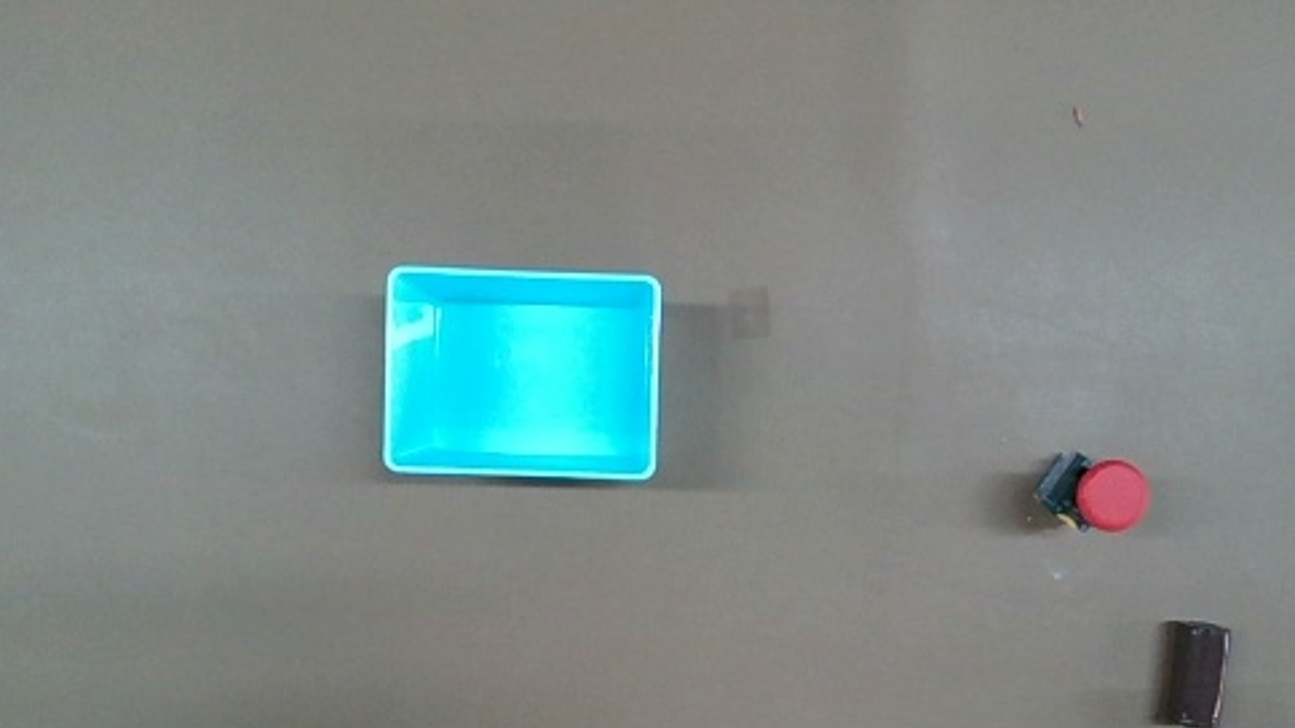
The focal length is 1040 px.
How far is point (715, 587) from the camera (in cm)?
62.5
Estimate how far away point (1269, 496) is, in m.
0.63
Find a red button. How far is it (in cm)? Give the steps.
Position in the image: (1114, 493)
Endpoints: (1076, 496), (1149, 496)
Apparent span = 1149 - 1076 = 73 px
True span ~ 3.9 cm
Depth = focal length * true span / apparent span = 1040 * 3.9 / 73 = 55.6 cm
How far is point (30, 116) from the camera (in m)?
0.60
